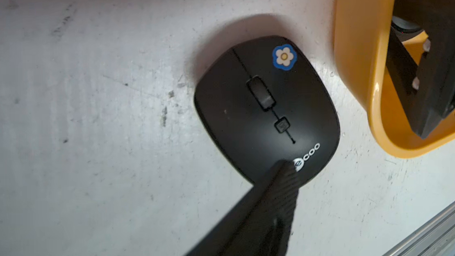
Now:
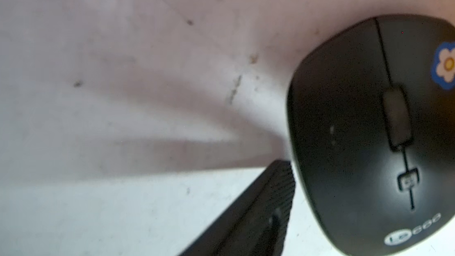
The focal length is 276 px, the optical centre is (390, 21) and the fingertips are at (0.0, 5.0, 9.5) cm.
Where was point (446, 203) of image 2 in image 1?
[317, 134]
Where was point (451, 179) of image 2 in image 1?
[311, 117]
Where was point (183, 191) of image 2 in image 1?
[148, 199]
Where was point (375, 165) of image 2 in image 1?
[258, 122]
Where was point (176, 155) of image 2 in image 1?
[137, 172]
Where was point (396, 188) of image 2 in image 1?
[276, 132]
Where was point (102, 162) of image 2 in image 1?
[88, 190]
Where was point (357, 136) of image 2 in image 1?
[241, 109]
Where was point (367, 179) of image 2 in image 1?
[256, 132]
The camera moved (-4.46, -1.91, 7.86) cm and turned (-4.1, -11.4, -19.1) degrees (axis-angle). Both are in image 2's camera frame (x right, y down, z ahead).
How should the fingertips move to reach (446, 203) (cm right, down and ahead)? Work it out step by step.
In image 1: (317, 134)
Lens distortion: small
Without the rotation = (317, 134) rotated by (4.1, 11.4, 19.1) degrees = (346, 88)
Disparity in y = 88 − 203 = -115 px
Pixels from centre = 88 − 21 = 67 px
Depth = (focal length × move down − pixels from centre × move ahead) / disparity = (276 × (-1.91) − 67 × 7.86) / (-115) = (-527.16 − 526.62) / (-115) = -1053.78 / (-115) = 9.2 cm
Right of the camera ≈ 1.8 cm
Down from the camera ≈ 5.6 cm
Offset = (right, down, depth) − fingertips = (1.8, 5.6, 9.2) − (0.0, 5.0, 9.5) = (1.8, 0.6, -0.3) cm
Between the fingers? yes
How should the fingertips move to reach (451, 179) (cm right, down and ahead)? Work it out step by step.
In image 1: (311, 117)
Lens distortion: small
Without the rotation = (311, 117) rotated by (4.1, 11.4, 19.1) degrees = (346, 72)
Disparity in y = 72 − 179 = -107 px
Pixels from centre = 72 − 21 = 51 px
Depth = (focal length × move down − pixels from centre × move ahead) / disparity = (276 × (-1.91) − 51 × 7.86) / (-107) = (-527.16 − 400.86) / (-107) = -928.02 / (-107) = 8.7 cm
Right of the camera ≈ 1.9 cm
Down from the camera ≈ 4.7 cm
Offset = (right, down, depth) − fingertips = (1.9, 4.7, 8.7) − (0.0, 5.0, 9.5) = (1.9, -0.3, -0.8) cm
Between the fingers? yes
